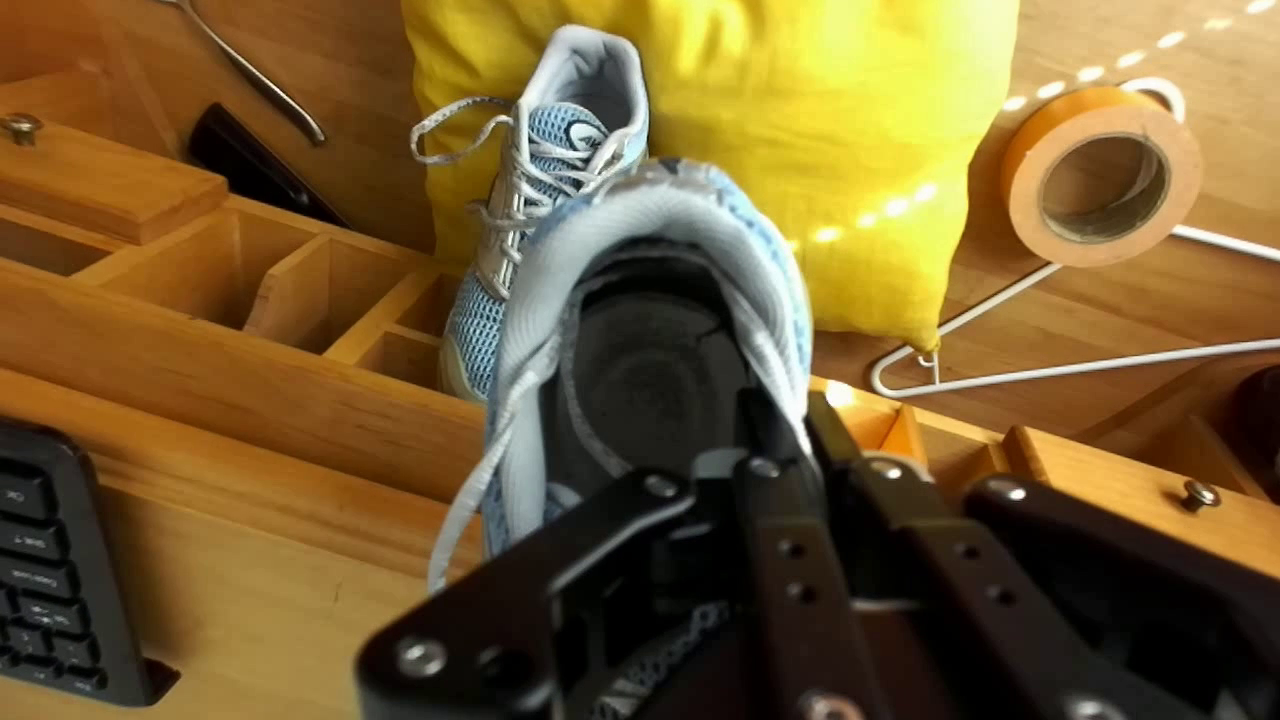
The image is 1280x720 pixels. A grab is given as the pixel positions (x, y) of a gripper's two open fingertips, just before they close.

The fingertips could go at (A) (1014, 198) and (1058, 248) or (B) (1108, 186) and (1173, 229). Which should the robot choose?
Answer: B

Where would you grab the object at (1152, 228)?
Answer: [[1009, 245], [1058, 200]]

